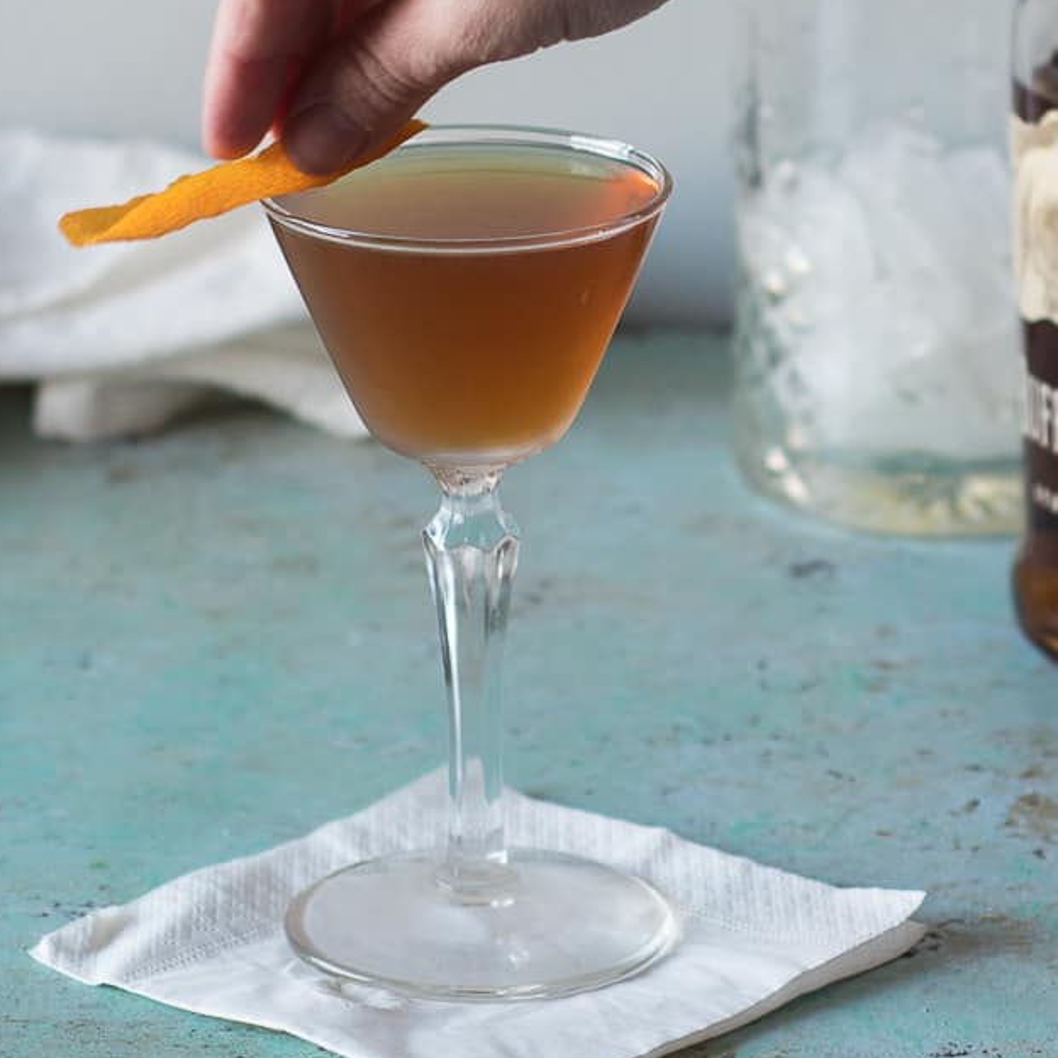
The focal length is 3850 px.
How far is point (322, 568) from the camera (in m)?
0.933
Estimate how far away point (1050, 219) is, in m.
0.823
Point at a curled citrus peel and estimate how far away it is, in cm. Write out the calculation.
Location: (209, 195)
Endpoints: (66, 236), (419, 131)
Span in the image = √((419 − 66)² + (236 − 131)²) = 368 px
True span ≈ 6.9 cm
Distance = focal length × true span ÷ span in the image = 3850 × 6.9 ÷ 368 = 72.2 cm
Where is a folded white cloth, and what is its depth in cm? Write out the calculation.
Location: (490, 1041)
Endpoints: (33, 957), (918, 931)
Span in the image = √((918 − 33)² + (957 − 931)²) = 885 px
True span ≈ 16.6 cm
Distance = focal length × true span ÷ span in the image = 3850 × 16.6 ÷ 885 = 72.2 cm
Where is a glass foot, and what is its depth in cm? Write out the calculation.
Location: (480, 928)
Endpoints: (285, 919), (680, 928)
Span in the image = √((680 − 285)² + (928 − 919)²) = 395 px
True span ≈ 7.5 cm
Distance = focal length × true span ÷ span in the image = 3850 × 7.5 ÷ 395 = 73.1 cm
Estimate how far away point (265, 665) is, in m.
0.873
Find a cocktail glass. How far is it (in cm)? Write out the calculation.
Location: (473, 395)
Endpoints: (473, 126), (478, 999)
Span in the image = √((478 − 473)² + (999 − 126)²) = 873 px
True span ≈ 16.3 cm
Distance = focal length × true span ÷ span in the image = 3850 × 16.3 ÷ 873 = 71.9 cm
